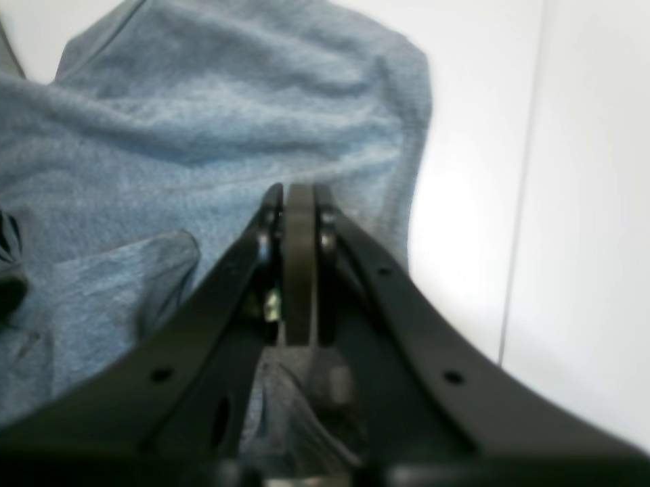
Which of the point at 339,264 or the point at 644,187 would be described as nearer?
the point at 339,264

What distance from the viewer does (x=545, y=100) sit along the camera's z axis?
0.192m

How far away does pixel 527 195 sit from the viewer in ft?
0.613

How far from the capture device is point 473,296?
186 millimetres

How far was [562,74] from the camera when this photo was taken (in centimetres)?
19.2

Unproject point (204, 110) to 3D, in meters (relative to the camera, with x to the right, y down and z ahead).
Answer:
(-0.069, -0.076, 0.208)

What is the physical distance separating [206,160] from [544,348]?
0.635 ft

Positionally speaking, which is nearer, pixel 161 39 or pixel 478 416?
pixel 478 416

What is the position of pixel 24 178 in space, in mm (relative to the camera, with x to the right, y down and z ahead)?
(-182, -40, 214)

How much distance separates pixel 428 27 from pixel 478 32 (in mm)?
26

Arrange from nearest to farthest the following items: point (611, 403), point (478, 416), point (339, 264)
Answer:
point (478, 416) < point (339, 264) < point (611, 403)

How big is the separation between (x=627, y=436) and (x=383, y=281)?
163mm

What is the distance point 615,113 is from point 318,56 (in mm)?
150

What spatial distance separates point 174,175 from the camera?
20.1 centimetres

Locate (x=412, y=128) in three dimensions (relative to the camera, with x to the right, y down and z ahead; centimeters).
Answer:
(4.5, -6.0, 19.8)

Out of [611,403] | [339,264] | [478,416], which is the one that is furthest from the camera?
[611,403]

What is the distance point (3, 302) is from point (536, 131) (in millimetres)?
305

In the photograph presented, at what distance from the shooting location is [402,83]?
0.197m

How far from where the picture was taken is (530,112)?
193mm

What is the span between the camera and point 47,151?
20.9cm

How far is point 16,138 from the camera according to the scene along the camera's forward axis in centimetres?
21.4

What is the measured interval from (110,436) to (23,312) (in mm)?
223
